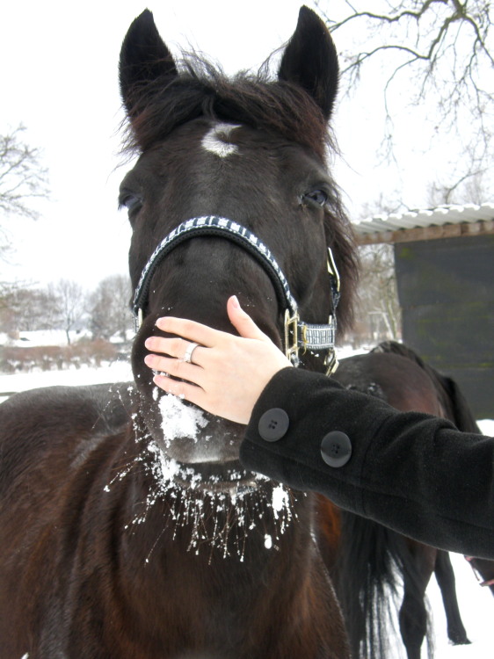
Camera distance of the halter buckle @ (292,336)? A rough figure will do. I'd estimate 886 mm.
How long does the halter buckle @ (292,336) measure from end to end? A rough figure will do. It's 66 mm long.
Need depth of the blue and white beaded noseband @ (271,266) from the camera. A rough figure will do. 831 mm or so.
